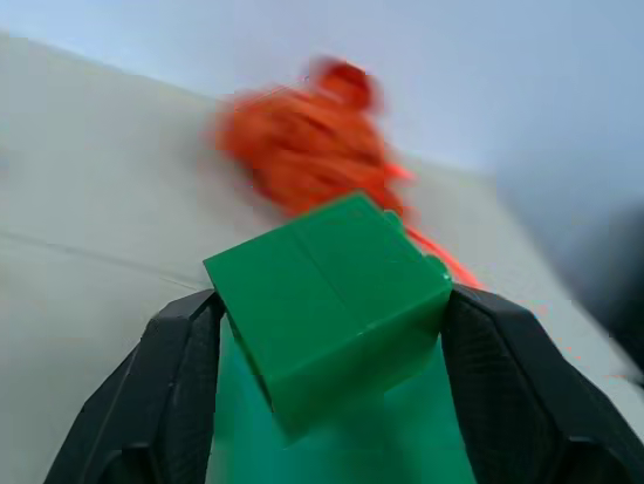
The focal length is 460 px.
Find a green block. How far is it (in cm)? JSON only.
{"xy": [336, 304], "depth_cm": 8.9}
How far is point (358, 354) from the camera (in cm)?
9.0
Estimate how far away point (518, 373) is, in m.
0.065
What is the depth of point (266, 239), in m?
0.101
